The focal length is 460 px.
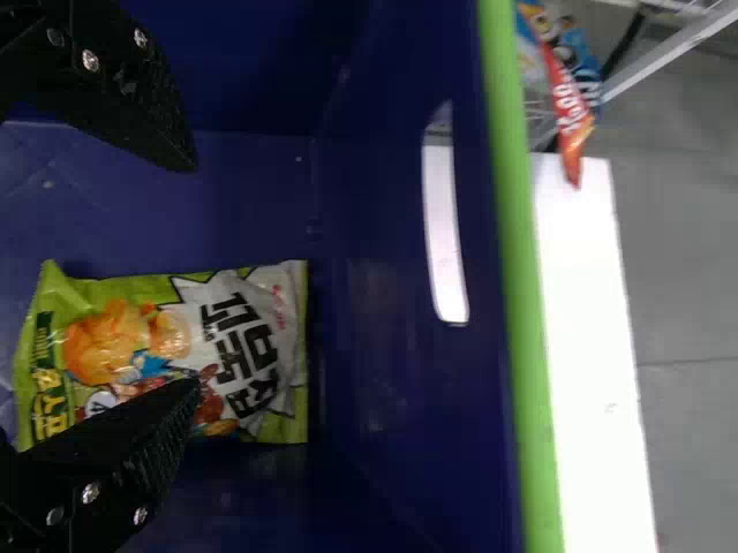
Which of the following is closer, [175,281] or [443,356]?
[443,356]

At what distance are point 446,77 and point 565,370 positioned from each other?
459mm

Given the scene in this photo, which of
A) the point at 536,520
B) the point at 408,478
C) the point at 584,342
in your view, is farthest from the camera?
the point at 584,342

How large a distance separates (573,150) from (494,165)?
36.0cm

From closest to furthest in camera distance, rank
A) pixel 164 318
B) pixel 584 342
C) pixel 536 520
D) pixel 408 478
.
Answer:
pixel 536 520 → pixel 408 478 → pixel 164 318 → pixel 584 342

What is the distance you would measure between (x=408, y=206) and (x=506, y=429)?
137mm

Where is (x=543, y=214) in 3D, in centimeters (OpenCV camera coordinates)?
(21.7, -7.6, 58.2)

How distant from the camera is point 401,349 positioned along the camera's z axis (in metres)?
0.274

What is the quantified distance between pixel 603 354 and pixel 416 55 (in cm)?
48.4

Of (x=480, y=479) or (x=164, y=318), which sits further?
(x=164, y=318)

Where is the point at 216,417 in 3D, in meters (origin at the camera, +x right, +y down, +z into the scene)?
(-0.131, 0.120, 0.375)

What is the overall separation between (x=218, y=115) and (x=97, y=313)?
0.211 m

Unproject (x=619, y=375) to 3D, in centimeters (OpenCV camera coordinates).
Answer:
(31.8, 13.2, 58.4)

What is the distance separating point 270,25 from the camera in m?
0.319

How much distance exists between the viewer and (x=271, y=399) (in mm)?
403

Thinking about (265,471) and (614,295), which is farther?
(614,295)

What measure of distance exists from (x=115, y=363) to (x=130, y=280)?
77mm

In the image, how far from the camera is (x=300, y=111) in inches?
17.20

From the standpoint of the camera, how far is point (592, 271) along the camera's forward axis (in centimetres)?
59.1

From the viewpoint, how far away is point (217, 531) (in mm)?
258

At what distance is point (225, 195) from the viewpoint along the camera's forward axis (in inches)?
17.95

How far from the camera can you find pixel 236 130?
46.8cm

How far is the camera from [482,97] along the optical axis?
7.56 inches
